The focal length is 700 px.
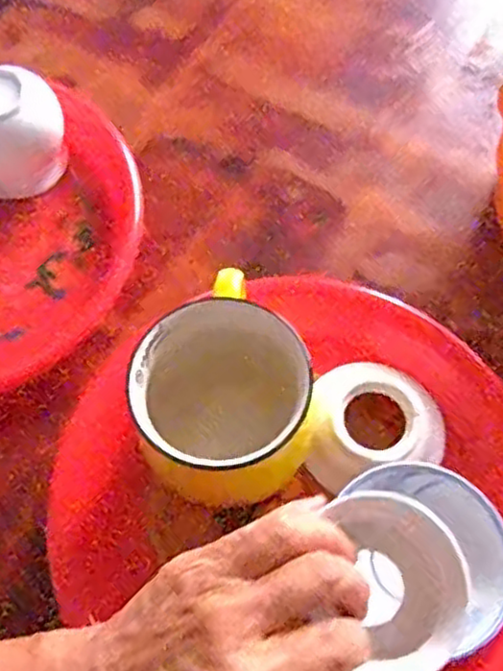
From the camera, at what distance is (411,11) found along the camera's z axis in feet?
1.841

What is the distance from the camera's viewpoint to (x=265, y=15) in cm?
56.3

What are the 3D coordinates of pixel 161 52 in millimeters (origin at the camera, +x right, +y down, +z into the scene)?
(-71, -221, 544)

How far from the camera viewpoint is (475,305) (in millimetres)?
448

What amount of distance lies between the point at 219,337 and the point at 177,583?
5.30 inches

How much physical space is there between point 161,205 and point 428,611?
0.295 m

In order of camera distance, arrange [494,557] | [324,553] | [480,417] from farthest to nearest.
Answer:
[480,417] > [494,557] > [324,553]

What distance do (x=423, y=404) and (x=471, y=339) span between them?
7.2cm

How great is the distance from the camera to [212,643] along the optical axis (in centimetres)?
25.6

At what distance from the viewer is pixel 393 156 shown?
0.498 meters

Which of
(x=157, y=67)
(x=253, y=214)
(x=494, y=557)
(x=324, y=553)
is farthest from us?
(x=157, y=67)

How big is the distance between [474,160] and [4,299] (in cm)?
33.5

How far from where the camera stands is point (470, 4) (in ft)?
1.839

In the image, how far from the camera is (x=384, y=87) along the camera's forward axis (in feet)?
1.725

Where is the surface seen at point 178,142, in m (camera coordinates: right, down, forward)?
(-0.053, -0.138, 0.501)

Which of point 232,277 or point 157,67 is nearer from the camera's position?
point 232,277

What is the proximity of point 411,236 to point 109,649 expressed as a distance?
318 millimetres

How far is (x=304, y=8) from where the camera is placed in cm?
56.7

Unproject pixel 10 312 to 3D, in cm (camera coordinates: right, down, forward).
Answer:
(-15.5, -1.5, 44.6)

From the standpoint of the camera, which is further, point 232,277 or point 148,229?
point 148,229

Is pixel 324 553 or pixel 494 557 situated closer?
pixel 324 553

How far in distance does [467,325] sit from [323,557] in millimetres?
223

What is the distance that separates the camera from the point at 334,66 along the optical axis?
21.09 inches
